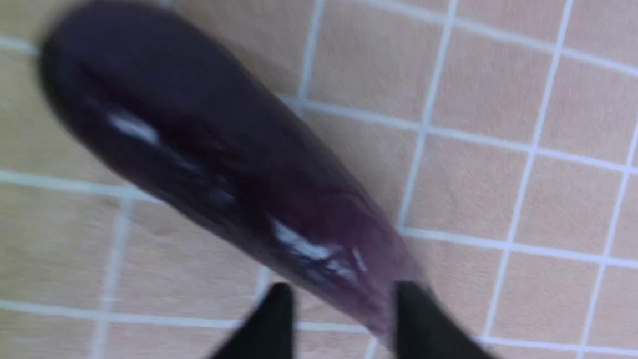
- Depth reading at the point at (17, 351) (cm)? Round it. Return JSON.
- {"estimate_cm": 17}
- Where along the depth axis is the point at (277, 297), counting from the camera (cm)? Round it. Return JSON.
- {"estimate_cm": 10}
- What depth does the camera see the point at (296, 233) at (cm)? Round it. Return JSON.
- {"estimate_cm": 15}
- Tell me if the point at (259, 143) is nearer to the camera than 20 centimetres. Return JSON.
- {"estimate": true}
